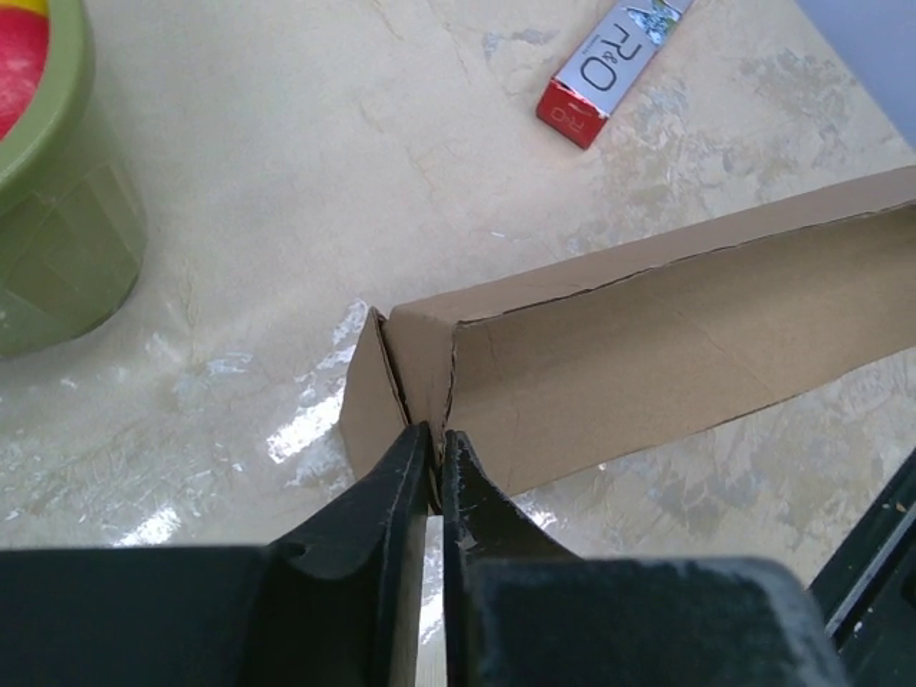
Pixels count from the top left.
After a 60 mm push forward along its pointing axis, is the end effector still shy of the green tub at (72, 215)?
yes
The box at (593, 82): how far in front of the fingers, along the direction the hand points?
316 mm
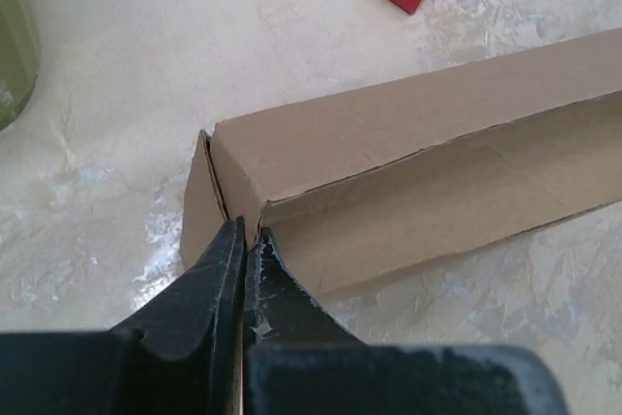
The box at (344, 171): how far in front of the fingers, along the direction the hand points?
8 mm
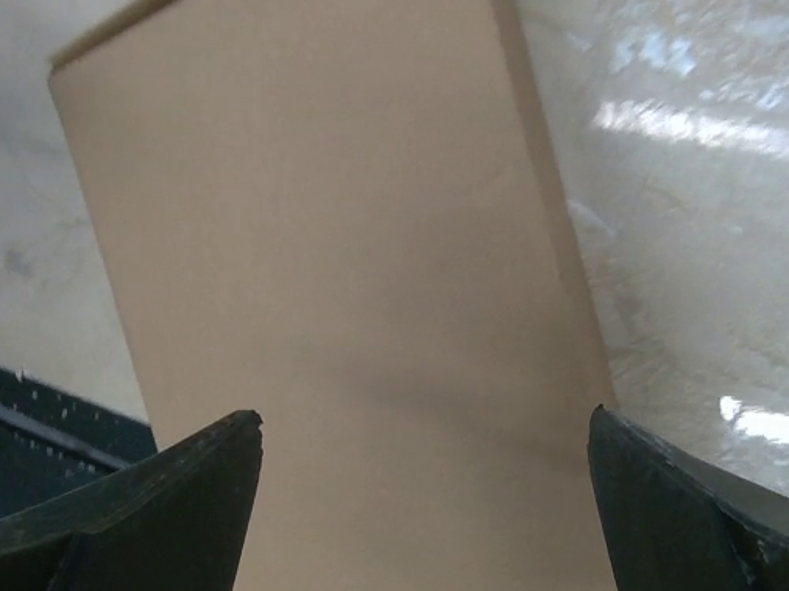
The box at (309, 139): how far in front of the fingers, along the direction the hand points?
108 mm
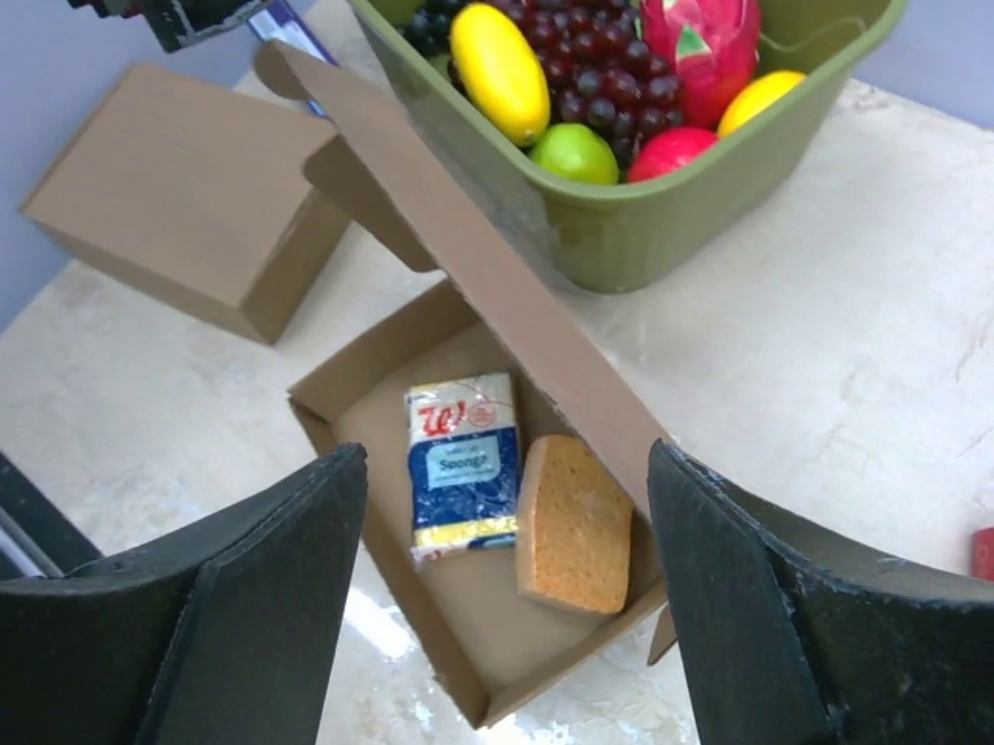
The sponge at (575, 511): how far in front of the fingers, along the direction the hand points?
107 mm
